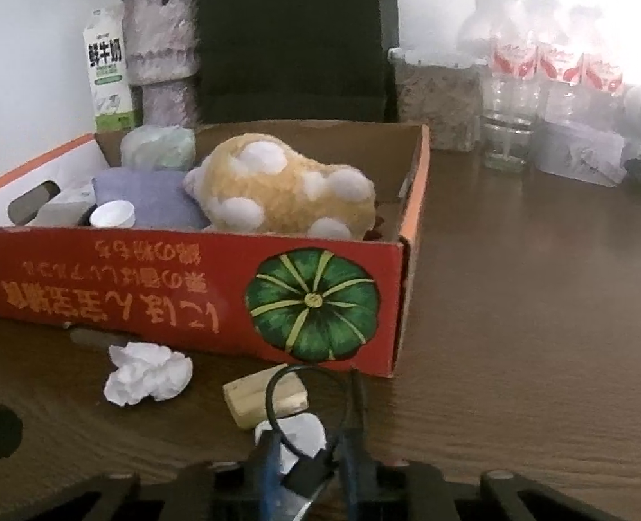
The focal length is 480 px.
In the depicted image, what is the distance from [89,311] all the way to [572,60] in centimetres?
60.8

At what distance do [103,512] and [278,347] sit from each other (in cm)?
15.9

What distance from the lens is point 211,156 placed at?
0.893ft

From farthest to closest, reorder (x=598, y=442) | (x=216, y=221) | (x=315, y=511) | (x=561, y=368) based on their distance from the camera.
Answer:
(x=216, y=221) > (x=561, y=368) > (x=598, y=442) > (x=315, y=511)

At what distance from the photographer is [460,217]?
1.284ft

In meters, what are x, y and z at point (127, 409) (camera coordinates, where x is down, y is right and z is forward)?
(0.068, -0.092, 0.206)

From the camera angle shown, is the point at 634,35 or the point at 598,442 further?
the point at 634,35

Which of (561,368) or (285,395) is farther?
(561,368)

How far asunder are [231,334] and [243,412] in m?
0.048

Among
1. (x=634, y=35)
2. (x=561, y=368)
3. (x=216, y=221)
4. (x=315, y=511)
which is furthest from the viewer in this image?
(x=634, y=35)

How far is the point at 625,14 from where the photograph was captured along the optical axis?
0.497 m

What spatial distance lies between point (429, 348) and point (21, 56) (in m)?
1.033

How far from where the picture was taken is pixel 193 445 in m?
0.188

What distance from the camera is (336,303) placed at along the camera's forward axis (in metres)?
0.204

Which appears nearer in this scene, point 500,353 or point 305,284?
point 305,284

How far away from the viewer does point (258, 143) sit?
254 millimetres

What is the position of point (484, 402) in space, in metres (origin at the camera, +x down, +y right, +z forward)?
(0.064, 0.076, 0.206)

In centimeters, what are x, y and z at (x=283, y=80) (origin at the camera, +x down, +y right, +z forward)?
(-23.6, -4.7, 59.1)

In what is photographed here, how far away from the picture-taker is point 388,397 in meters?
0.211

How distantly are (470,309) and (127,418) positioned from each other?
19.7cm

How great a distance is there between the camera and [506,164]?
0.515 metres

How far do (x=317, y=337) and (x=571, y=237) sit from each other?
0.266 meters

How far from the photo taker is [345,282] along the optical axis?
0.197 metres
